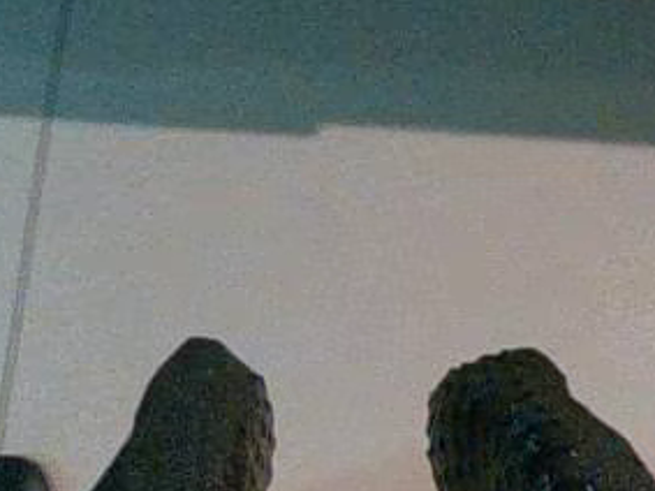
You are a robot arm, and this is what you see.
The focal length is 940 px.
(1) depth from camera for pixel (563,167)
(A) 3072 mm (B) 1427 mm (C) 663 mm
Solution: C
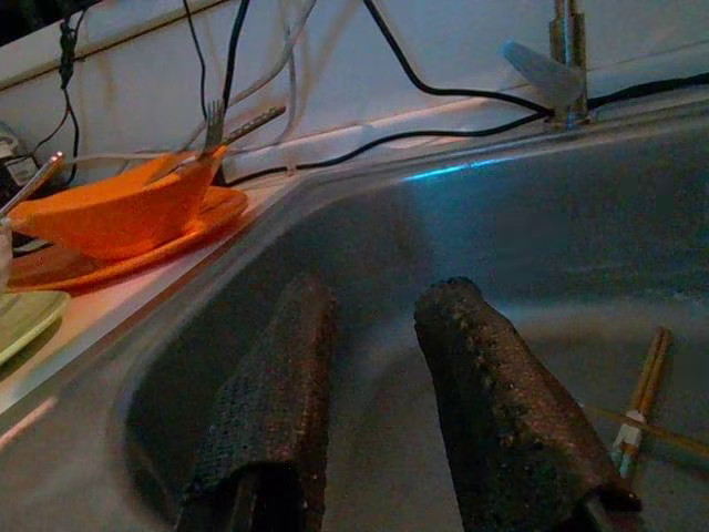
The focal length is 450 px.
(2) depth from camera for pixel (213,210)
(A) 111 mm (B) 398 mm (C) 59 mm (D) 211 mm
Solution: B
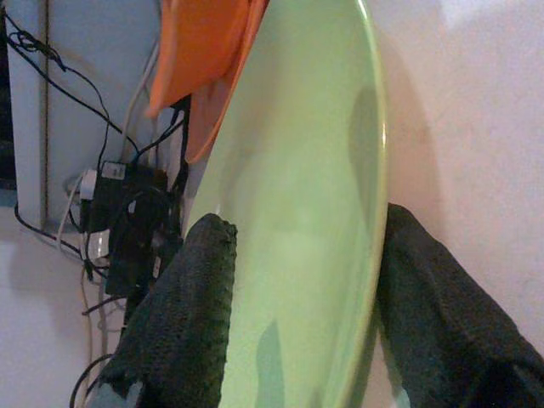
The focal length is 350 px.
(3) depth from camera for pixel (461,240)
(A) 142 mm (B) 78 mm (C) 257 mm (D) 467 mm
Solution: B
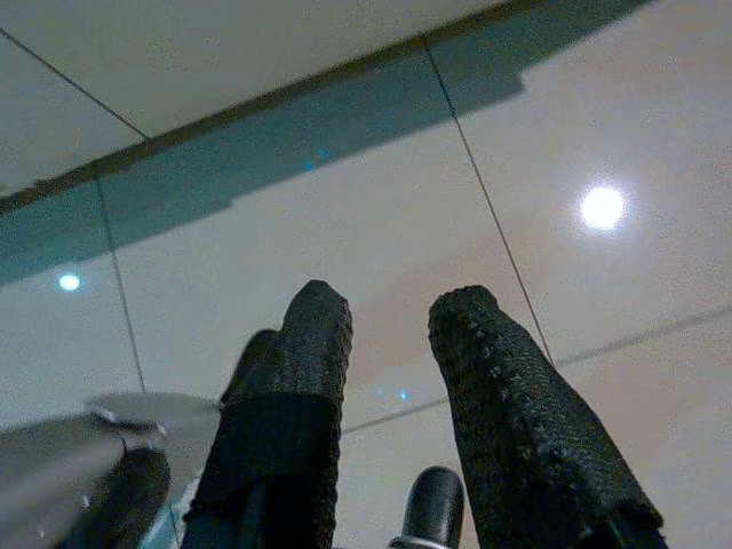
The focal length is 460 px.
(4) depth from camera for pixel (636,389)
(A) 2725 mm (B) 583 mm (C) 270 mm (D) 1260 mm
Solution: B
